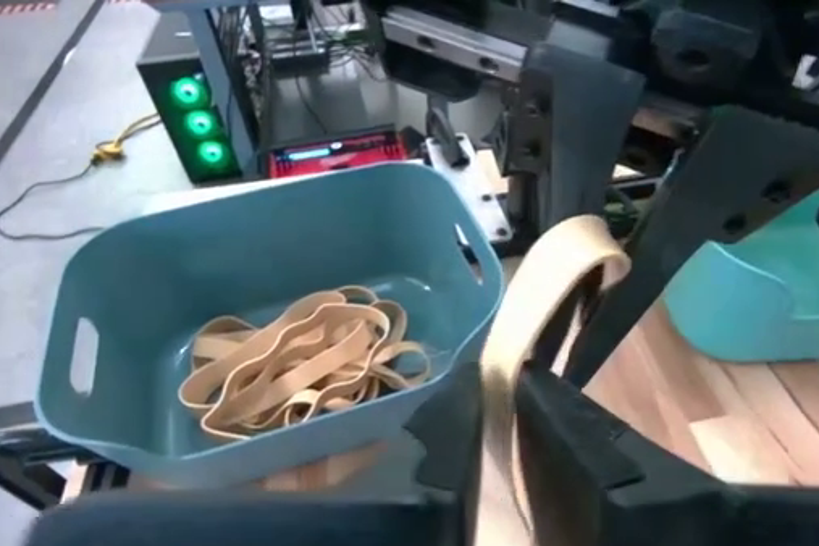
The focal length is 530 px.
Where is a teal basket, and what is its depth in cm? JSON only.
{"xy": [357, 226], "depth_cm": 44.1}
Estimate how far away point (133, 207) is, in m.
1.98
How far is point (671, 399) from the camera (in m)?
0.40
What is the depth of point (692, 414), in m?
0.40
